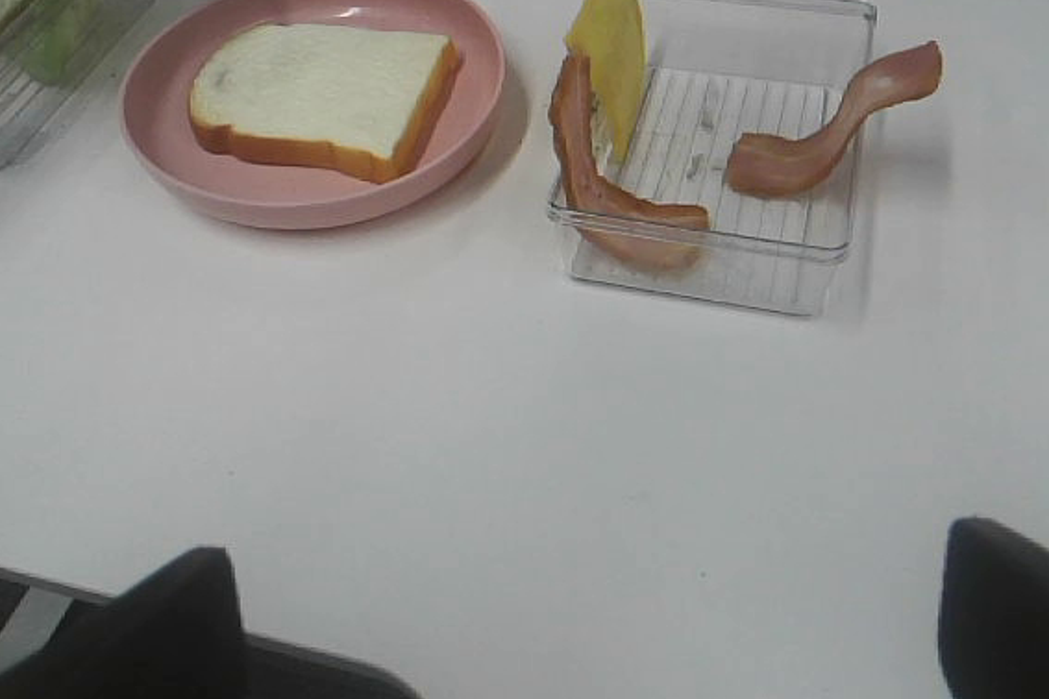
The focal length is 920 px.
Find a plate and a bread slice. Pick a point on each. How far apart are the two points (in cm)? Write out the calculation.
Plate: at (278, 196), depth ~ 47.2 cm
Bread slice: at (324, 95), depth ~ 48.7 cm
Offset across the image ~ 5.9 cm
Depth offset = 48.7 - 47.2 = 1.5 cm
Straight-line distance = sqrt(offset across the image**2 + depth offset**2) = sqrt(5.9**2 + 1.5**2) = 6.1 cm
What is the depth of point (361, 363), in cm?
41.4
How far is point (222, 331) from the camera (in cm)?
42.8
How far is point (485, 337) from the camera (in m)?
0.419
